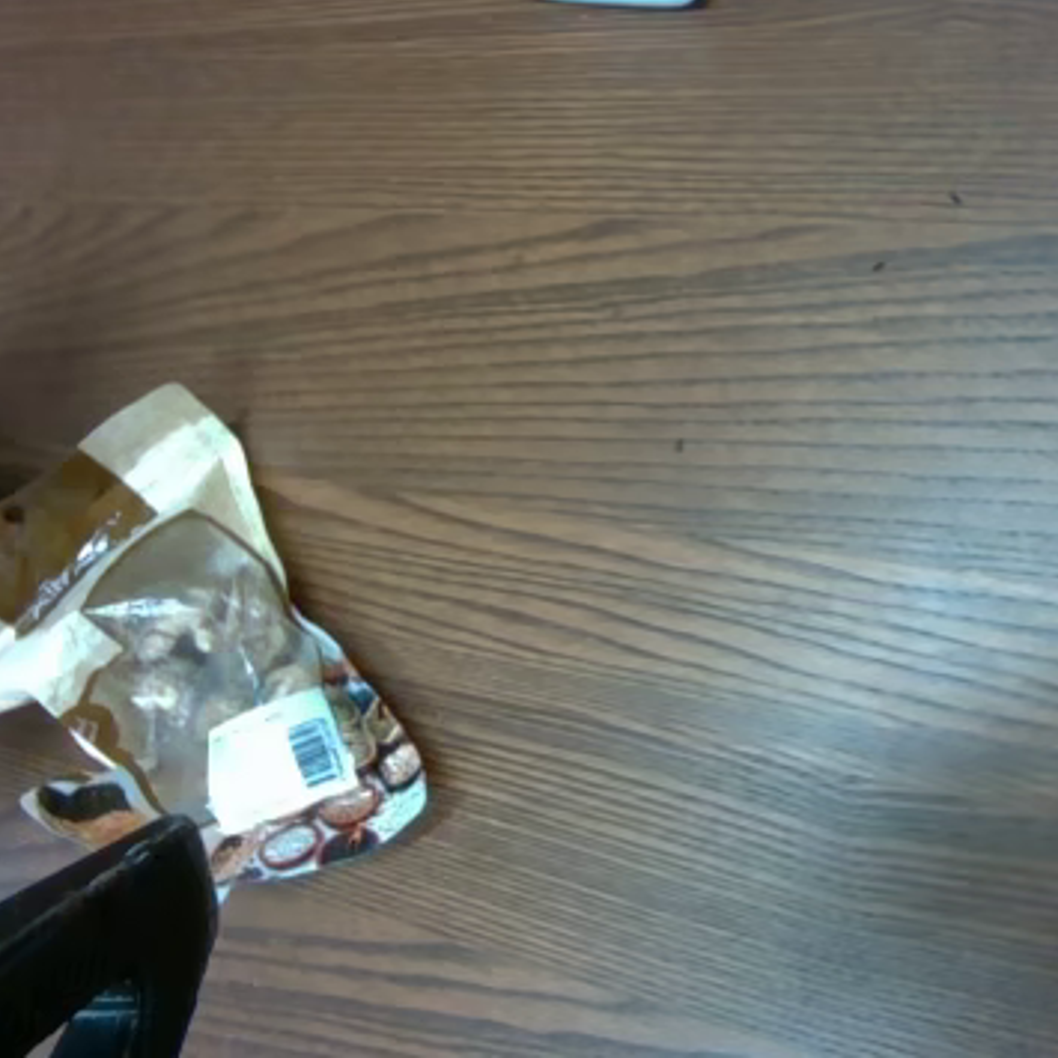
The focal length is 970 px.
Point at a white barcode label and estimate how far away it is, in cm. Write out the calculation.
Position in the image: (275, 749)
Opposite edges: (209, 786), (339, 734)
Apparent size = sqrt((339 - 209)^2 + (786 - 734)^2) = 140 px
Physical size: about 5.0 cm
Depth = focal length * physical size / apparent size = 970 * 5.0 / 140 = 34.6 cm
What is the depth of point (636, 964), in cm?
33.7
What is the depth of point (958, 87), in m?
0.350
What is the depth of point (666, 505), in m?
0.359
